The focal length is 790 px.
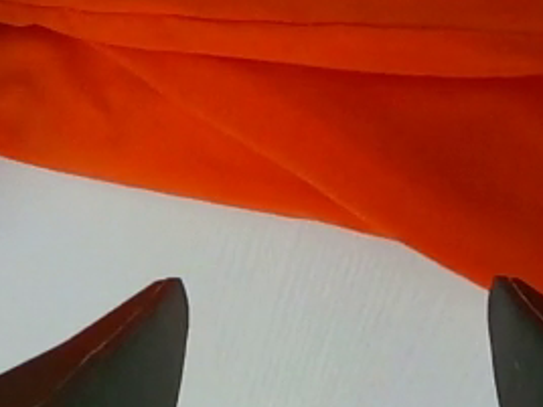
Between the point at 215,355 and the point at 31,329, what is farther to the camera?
the point at 31,329

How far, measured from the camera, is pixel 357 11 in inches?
8.92

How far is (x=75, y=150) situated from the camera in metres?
0.32

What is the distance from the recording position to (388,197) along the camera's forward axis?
231 millimetres

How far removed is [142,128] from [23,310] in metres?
0.14

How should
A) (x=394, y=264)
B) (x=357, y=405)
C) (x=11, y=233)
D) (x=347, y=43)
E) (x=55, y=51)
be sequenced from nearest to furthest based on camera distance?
(x=347, y=43), (x=394, y=264), (x=357, y=405), (x=55, y=51), (x=11, y=233)

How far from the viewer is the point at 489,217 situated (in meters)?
0.22

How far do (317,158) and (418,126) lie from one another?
33mm

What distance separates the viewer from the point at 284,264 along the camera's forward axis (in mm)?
293

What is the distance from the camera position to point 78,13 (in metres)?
0.29

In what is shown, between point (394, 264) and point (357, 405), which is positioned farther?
point (357, 405)

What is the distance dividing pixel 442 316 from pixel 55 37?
179 millimetres

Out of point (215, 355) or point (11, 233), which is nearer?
point (215, 355)

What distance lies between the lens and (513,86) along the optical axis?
0.692 ft

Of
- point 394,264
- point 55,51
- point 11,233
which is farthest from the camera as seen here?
point 11,233

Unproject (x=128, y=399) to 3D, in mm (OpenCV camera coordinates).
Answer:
(-20, 27, 112)

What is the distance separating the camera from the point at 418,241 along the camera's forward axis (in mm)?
228

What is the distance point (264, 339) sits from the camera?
308mm

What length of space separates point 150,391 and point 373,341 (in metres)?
0.16

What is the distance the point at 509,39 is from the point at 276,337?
15.1cm

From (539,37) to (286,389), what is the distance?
17.1cm

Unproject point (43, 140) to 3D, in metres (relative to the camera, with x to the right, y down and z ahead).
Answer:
(-0.091, -0.025, 0.327)

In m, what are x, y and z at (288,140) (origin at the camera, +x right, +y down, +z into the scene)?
(0.006, -0.020, 0.247)
